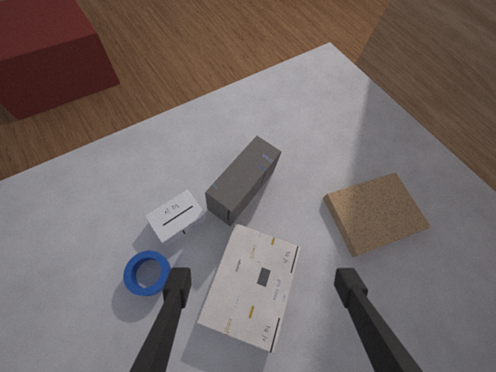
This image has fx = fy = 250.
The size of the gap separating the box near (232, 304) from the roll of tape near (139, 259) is 2 in.
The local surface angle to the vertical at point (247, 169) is 90°.
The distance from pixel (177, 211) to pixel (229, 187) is 3 in.
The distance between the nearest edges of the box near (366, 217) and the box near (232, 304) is 3 in.
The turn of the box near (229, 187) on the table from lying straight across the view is 54°.
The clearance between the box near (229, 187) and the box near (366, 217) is 3 in.
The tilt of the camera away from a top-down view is 25°.
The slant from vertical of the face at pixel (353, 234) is 89°.
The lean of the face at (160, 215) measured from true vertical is 90°.
